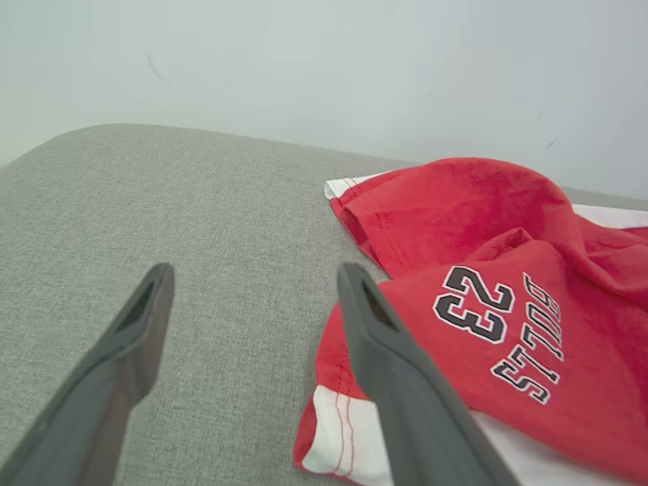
[INFO] nearer to lens (the point at (15, 24) / the point at (375, 376)): the point at (375, 376)
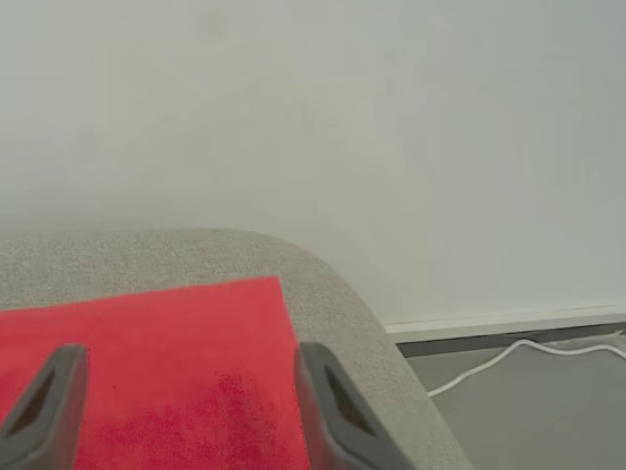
[INFO] nearer to lens (the point at (127, 86) / the point at (445, 48)): the point at (127, 86)
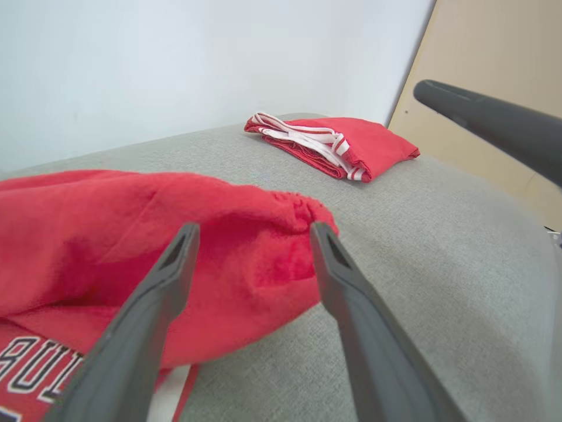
[INFO] nearer to lens (the point at (525, 221) / the point at (318, 28)): the point at (525, 221)
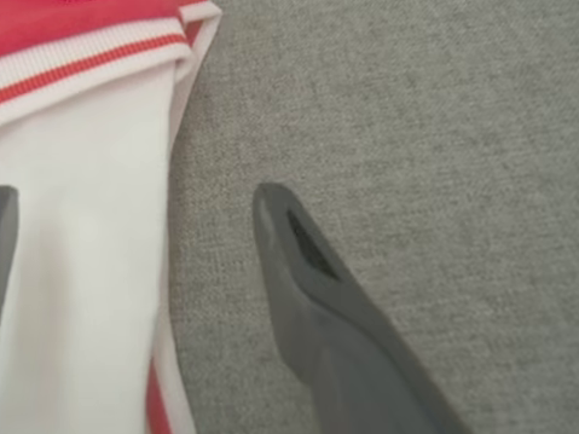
[INFO] nearer to lens (the point at (374, 383) / the point at (214, 266)): the point at (374, 383)
